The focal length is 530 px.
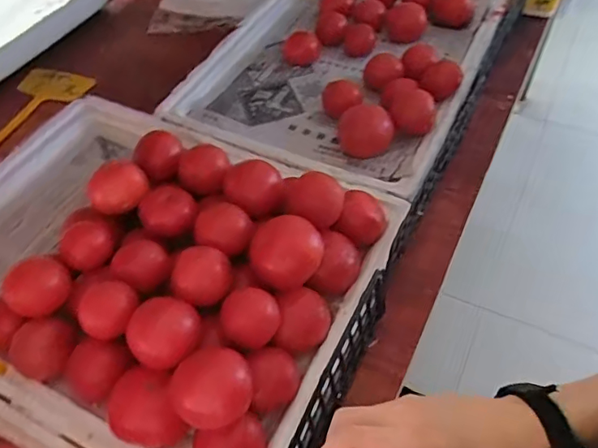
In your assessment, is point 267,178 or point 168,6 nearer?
point 267,178

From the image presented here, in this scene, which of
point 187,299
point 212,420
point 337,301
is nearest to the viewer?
point 212,420

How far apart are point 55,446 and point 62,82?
0.703 meters

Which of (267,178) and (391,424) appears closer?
(391,424)

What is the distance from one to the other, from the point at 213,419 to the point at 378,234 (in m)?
0.318

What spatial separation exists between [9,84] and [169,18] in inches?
14.48

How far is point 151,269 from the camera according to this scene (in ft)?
2.013

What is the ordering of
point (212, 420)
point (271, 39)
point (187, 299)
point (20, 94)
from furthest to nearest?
point (271, 39)
point (20, 94)
point (187, 299)
point (212, 420)

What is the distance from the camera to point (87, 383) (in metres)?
0.561

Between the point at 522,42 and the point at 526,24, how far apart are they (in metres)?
0.036

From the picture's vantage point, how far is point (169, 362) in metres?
0.539

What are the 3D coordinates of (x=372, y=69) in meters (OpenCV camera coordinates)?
(0.131, -0.278, 0.945)

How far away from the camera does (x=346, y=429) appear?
396 mm

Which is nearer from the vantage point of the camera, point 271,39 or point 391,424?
point 391,424

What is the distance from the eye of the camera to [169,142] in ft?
2.447

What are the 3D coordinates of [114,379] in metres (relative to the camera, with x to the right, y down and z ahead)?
(-0.198, 0.167, 0.562)

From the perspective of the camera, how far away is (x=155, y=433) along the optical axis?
0.528 meters

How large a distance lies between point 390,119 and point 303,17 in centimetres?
46.0

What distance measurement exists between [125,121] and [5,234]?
0.261 m

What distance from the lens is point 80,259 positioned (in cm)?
62.0

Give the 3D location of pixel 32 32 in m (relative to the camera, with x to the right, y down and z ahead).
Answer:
(-0.502, -0.360, 0.975)

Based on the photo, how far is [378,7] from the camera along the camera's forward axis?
106.7 cm

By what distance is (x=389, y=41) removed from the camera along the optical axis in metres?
1.076
